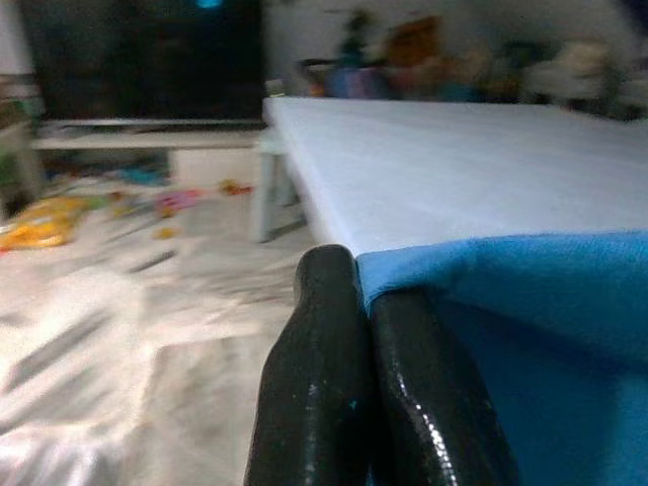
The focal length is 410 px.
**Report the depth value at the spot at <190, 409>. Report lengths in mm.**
Approximately 1007 mm

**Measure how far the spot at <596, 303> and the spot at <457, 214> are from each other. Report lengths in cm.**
Approximately 36.4 cm

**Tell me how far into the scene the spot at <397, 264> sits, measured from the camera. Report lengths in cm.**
Approximately 7.7 cm

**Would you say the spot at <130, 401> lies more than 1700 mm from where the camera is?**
No

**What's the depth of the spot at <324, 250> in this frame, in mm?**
Approximately 85 mm

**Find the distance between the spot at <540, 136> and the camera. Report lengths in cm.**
Approximately 81.0 cm

